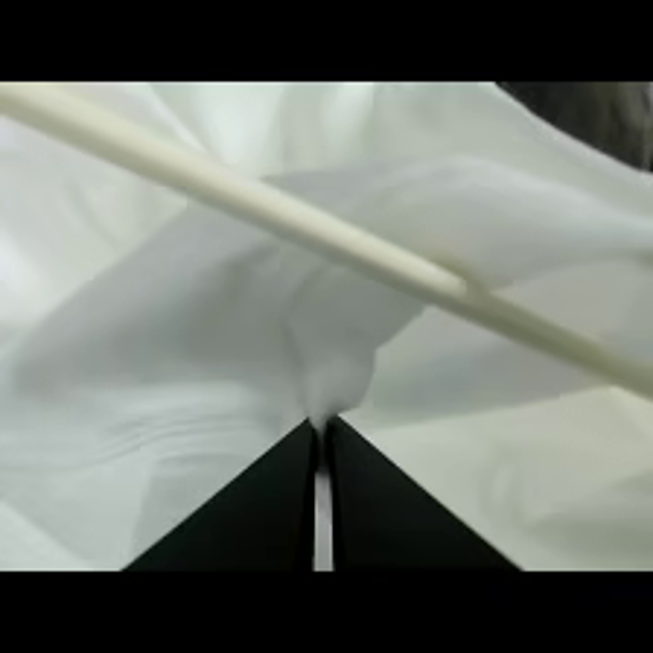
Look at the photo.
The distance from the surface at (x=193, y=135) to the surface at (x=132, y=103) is 2.2 cm.
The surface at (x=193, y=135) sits 23.2 cm from the camera.
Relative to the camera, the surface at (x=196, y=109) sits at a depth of 23.3 cm.
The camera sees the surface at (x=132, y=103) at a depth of 22.3 cm.
